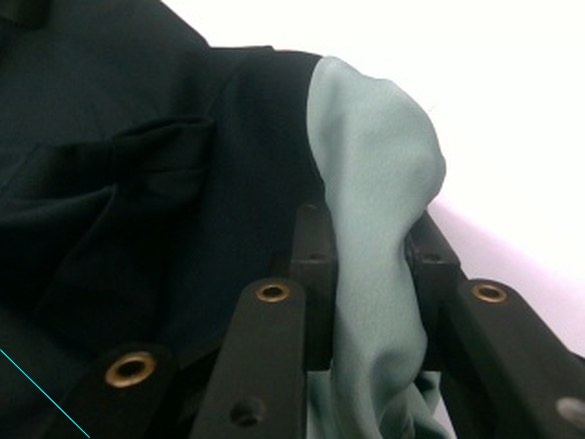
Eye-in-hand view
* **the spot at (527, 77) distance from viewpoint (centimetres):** 21.2
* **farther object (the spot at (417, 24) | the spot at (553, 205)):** spot at (417, 24)
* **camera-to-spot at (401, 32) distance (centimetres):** 24.9
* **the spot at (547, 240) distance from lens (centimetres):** 16.3
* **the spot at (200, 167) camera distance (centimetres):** 17.8
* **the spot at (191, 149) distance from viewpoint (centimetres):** 17.9
